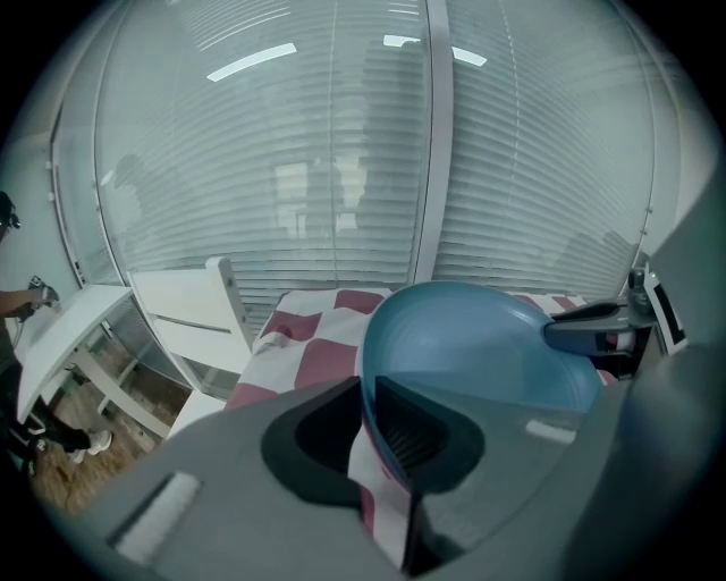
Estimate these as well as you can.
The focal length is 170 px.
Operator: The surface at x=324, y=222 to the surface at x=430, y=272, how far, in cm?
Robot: 20.8 cm
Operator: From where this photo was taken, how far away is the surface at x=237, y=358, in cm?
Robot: 25.9 cm
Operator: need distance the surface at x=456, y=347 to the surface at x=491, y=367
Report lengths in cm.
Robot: 4.6 cm
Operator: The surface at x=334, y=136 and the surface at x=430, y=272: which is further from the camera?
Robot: the surface at x=430, y=272
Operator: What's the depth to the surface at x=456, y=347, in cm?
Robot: 15.3 cm
